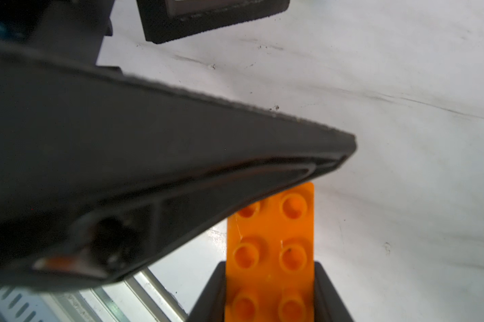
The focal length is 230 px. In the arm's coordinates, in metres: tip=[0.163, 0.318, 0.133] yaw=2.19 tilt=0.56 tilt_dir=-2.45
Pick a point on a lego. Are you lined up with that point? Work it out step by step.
Lego: pixel (270, 233)
Spot straight below the gripper: (269, 279)
Gap right in the picture: about 0.001 m
Gap up in the picture: about 0.022 m
Picture right, in the arm's axes = (cos(yaw), sin(yaw)) = (cos(2.19), sin(2.19)) = (-0.580, 0.814)
Picture up, in the arm's axes = (-sin(yaw), cos(yaw)) = (-0.814, -0.580)
Move = gap right * picture right + gap up * picture up = 0.001 * (-0.580, 0.814) + 0.022 * (-0.814, -0.580) = (-0.018, -0.012) m
Target = tip + move = (0.163, 0.318) + (-0.018, -0.012) = (0.145, 0.306) m
Length of the move = sqrt((-0.018)^2 + (-0.012)^2) = 0.022 m
Lined up (within 0.02 m)? 0.022 >= 0.02, so no
